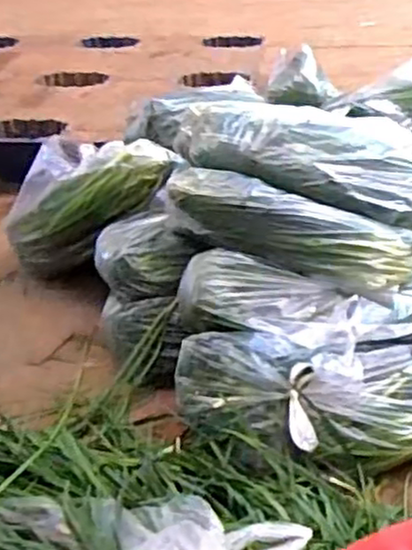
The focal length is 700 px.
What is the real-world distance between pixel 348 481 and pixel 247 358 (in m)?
0.230

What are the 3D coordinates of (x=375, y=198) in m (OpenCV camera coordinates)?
(0.285, -0.129, 1.150)

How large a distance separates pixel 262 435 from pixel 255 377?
84mm

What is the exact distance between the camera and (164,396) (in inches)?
47.28

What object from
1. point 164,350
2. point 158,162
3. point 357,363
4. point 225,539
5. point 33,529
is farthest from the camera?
point 158,162

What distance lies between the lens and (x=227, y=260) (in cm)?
117.7

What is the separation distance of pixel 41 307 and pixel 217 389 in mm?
543

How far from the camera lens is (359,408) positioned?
1028 mm

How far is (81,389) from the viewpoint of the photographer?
1.226m

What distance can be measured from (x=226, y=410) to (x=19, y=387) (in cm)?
44.4

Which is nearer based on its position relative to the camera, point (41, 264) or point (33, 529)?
point (33, 529)

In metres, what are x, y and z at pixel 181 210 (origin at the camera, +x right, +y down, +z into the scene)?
(-0.041, -0.113, 1.220)

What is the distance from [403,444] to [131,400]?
0.453m

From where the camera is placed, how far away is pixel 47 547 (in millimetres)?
890

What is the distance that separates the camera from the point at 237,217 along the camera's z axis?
118.7 cm

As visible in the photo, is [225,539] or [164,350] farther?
[164,350]

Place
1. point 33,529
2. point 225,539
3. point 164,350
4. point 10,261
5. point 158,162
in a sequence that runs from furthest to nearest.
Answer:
point 10,261, point 158,162, point 164,350, point 33,529, point 225,539

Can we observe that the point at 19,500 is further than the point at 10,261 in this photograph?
No

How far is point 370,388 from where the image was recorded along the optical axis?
103.7 cm

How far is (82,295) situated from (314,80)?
0.805 meters

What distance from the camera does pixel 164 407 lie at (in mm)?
1189

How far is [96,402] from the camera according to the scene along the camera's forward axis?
1.199 meters

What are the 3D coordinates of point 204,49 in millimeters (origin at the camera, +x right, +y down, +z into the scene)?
(-5, -788, 2420)
